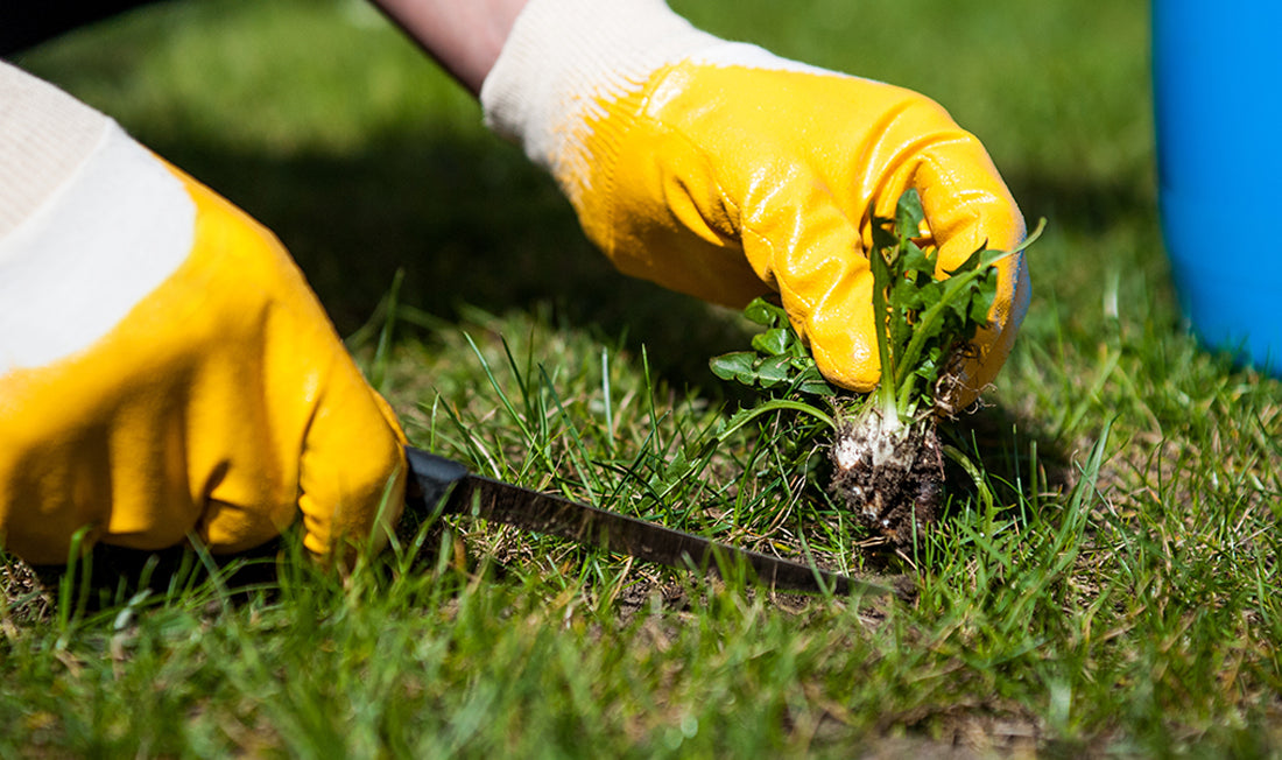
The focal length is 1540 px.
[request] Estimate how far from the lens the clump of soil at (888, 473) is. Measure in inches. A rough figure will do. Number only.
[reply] 18
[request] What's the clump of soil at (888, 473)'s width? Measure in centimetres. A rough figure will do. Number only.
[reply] 3
